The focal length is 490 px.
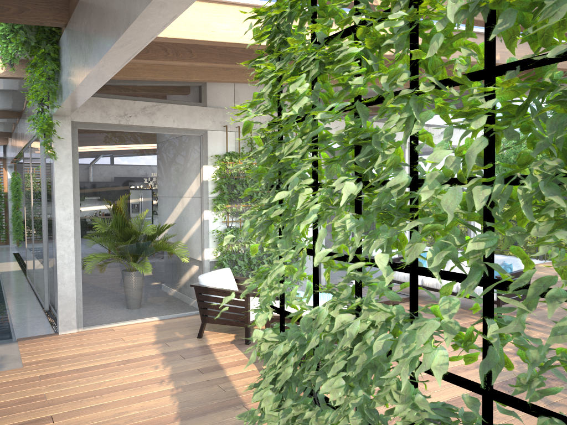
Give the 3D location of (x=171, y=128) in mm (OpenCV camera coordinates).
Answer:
(-1549, -1166, 6783)

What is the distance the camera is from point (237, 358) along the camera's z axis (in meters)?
5.16

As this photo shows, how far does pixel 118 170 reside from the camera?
647 centimetres

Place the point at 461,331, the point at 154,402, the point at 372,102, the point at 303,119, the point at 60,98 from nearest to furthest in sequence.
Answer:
the point at 461,331 → the point at 372,102 → the point at 303,119 → the point at 154,402 → the point at 60,98

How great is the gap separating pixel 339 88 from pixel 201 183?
2974mm

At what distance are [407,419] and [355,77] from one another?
0.84 m

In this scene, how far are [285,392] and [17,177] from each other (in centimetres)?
1654

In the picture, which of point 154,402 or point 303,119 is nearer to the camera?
point 303,119

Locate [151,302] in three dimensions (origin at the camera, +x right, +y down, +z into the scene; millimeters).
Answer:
(-1816, 1245, 6752)

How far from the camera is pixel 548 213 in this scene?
0.78 m

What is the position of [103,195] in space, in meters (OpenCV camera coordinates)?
(-2.34, -0.23, 6.38)

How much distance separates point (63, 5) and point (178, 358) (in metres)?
3.73

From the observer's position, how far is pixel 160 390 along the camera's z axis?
4328 mm

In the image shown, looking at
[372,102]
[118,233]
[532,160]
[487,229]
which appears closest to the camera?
[532,160]

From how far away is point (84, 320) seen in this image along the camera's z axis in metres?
6.31

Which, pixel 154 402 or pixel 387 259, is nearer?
pixel 387 259

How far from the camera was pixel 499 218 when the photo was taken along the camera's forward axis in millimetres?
951

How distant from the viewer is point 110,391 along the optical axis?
170 inches

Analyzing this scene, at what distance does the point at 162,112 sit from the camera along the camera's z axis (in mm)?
6696

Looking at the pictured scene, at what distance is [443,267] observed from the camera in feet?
3.61

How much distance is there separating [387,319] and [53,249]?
682 centimetres

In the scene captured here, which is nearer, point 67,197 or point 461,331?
point 461,331

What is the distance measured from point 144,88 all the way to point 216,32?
7.53 ft
